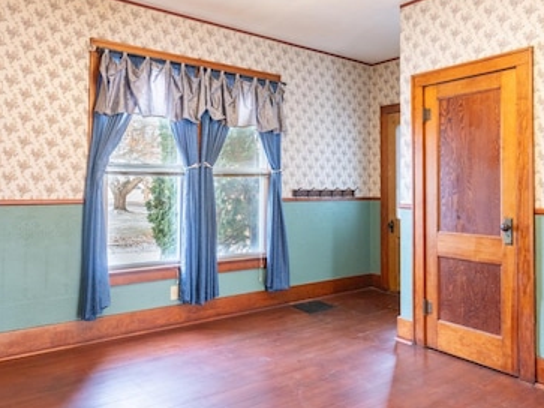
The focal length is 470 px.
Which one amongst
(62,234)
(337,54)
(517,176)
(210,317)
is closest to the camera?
(517,176)

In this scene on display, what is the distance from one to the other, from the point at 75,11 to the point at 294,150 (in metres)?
2.53

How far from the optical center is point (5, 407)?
2809mm

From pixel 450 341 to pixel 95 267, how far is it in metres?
2.85

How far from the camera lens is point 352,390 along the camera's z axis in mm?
2996

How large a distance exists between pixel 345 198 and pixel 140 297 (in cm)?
268

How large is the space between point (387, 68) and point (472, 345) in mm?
3565

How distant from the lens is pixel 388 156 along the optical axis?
18.8 ft

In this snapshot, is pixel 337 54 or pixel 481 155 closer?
pixel 481 155

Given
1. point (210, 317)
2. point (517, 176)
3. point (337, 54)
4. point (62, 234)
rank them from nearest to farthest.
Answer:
point (517, 176)
point (62, 234)
point (210, 317)
point (337, 54)

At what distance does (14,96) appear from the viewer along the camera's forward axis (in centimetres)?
352

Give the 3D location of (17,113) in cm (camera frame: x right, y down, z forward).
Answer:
(-192, -69, 354)

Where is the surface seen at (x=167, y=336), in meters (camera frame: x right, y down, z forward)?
(-0.89, 1.12, 4.08)

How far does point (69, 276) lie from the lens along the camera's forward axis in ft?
12.5

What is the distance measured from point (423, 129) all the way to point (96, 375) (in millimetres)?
3039

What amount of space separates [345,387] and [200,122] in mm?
2650

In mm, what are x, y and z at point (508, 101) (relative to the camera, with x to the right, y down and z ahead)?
(1664, -725, 3186)

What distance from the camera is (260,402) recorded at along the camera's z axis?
284 centimetres

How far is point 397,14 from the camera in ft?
13.6

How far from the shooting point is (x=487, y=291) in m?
3.36

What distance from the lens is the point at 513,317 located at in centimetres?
320

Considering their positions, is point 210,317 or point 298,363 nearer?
point 298,363
